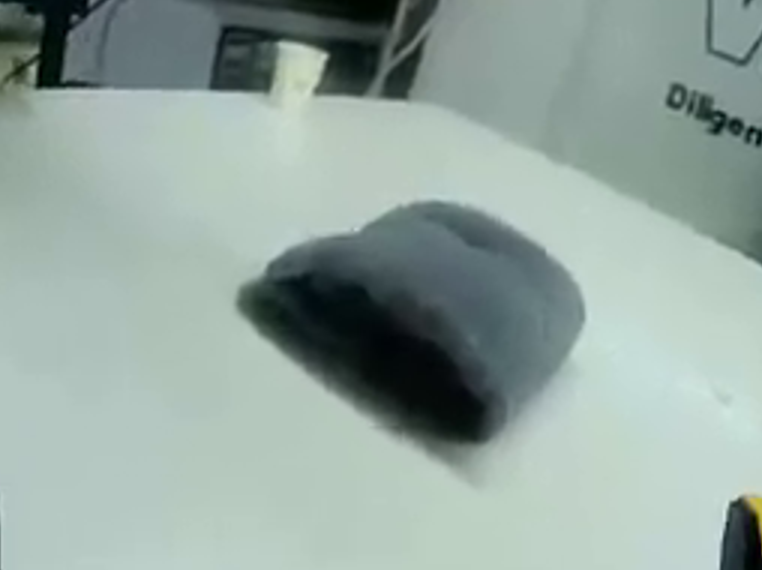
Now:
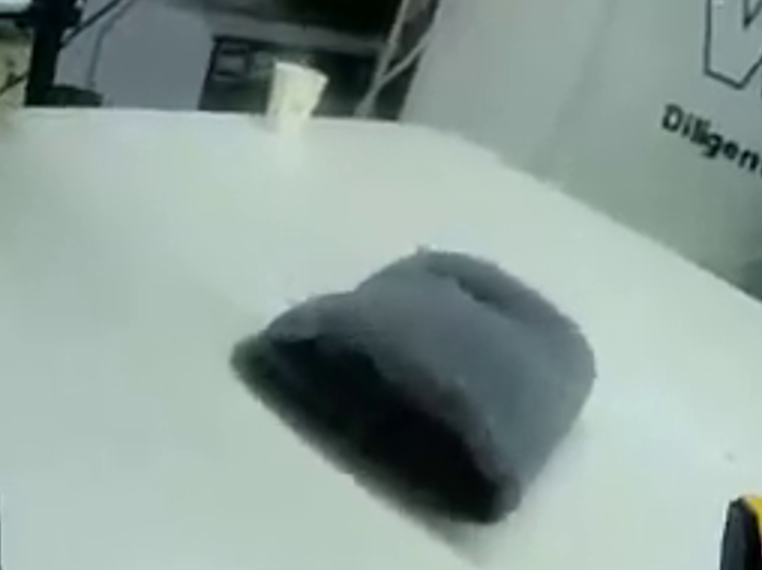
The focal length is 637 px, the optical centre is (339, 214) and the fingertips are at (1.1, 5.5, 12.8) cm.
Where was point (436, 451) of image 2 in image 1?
[427, 372]
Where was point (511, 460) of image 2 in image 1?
[497, 379]
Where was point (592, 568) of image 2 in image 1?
[584, 492]
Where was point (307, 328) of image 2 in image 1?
[303, 265]
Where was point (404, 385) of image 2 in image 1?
[392, 308]
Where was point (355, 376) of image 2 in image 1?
[349, 306]
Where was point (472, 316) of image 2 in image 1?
[461, 253]
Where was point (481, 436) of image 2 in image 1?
[467, 354]
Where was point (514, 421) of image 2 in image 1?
[499, 344]
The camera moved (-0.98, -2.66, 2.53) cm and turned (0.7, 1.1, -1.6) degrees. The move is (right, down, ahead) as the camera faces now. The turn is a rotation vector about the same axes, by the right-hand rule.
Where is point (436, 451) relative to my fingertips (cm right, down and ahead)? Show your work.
Match in image 1: (427, 372)
Lens distortion: too large to triangulate
Depth by eye ≈ 30.3 cm
Right of the camera ≈ 4.9 cm
Down from the camera ≈ 12.0 cm
Offset = (right, down, depth) − fingertips = (4.9, 12.0, 30.3) − (1.1, 5.5, 12.8) = (3.8, 6.5, 17.5) cm
Between the fingers? no
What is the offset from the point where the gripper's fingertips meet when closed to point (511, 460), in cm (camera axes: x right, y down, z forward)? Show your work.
Match in image 1: (497, 379)
Lens distortion: too large to triangulate
Depth by eye ≈ 26.6 cm
Right of the camera ≈ 7.8 cm
Down from the camera ≈ 11.1 cm
Offset = (right, down, depth) − fingertips = (7.8, 11.1, 26.6) − (1.1, 5.5, 12.8) = (6.7, 5.6, 13.8) cm
Between the fingers? no
